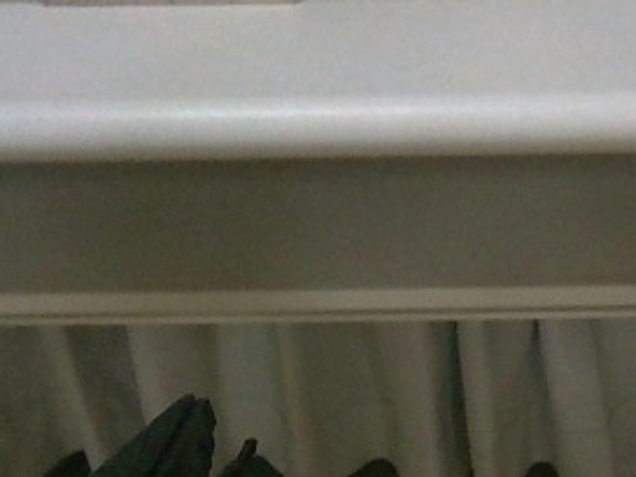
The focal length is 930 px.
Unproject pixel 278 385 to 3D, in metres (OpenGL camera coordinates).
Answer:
(-0.036, -0.142, -0.932)

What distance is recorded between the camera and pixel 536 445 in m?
0.94

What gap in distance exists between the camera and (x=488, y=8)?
1.439 feet

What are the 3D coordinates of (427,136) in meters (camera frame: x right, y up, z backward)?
(0.043, 0.040, -0.360)

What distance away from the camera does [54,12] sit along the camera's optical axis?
47.2 centimetres

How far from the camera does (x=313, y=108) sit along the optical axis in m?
0.36

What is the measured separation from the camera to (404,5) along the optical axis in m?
0.45

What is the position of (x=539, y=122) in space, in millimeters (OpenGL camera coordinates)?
(86, 45, -352)

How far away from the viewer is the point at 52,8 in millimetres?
482

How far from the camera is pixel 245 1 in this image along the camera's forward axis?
46.7 centimetres

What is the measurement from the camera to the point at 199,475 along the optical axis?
100mm

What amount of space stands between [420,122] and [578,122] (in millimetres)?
62

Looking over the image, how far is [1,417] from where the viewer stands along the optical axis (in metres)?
0.99
